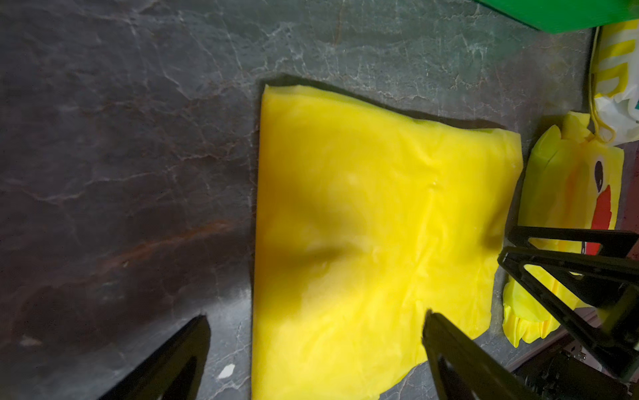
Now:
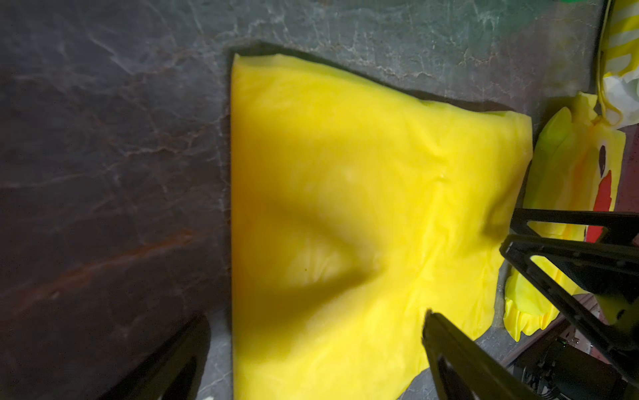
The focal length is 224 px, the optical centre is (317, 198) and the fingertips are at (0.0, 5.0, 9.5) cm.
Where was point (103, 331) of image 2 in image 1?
[156, 296]
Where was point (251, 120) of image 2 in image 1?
[275, 134]
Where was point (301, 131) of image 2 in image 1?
[314, 144]
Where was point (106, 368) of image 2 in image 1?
[156, 328]
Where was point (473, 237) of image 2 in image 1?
[465, 240]
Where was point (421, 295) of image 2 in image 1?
[417, 290]
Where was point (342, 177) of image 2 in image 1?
[346, 181]
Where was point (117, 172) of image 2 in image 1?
[175, 172]
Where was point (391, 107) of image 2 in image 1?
[388, 125]
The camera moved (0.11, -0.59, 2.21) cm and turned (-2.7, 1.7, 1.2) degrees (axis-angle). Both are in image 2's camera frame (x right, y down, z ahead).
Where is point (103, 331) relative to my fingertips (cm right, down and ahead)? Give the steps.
Same point in image 1: (156, 296)
Lens distortion: small
Corrected for the turn = (156, 296) rotated by (2.7, -1.7, -1.2) degrees = (151, 289)
Disparity in x = 151 − 103 = 48 px
Pixels from centre = 151 − 317 = -166 px
Depth = (focal length × move right − pixels from centre × move ahead) ÷ disparity = (224 × 0.11 − (-166) × 2.21) ÷ 48 = (24.64 − (-366.86)) ÷ 48 = 391.5 ÷ 48 = 8.2 cm
Right of the camera ≈ -7.8 cm
Down from the camera ≈ 4.5 cm
From the fingertips = (right, down, depth) − fingertips = (-7.8, 4.5, 8.2) − (0.0, 5.0, 9.5) = (-7.8, -0.5, -1.3) cm
Between the fingers? no
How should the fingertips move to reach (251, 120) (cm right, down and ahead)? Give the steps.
Same point in image 1: (275, 134)
Lens distortion: small
Corrected for the turn = (275, 134) rotated by (2.7, -1.7, -1.2) degrees = (266, 123)
Disparity in x = 266 − 251 = 15 px
Pixels from centre = 266 − 317 = -51 px
Depth = (focal length × move right − pixels from centre × move ahead) ÷ disparity = (224 × 0.11 − (-51) × 2.21) ÷ 15 = (24.64 − (-112.71)) ÷ 15 = 137.35 ÷ 15 = 9.2 cm
Right of the camera ≈ -2.7 cm
Down from the camera ≈ -3.0 cm
From the fingertips = (right, down, depth) − fingertips = (-2.7, -3.0, 9.2) − (0.0, 5.0, 9.5) = (-2.7, -8.0, -0.3) cm
Between the fingers? no
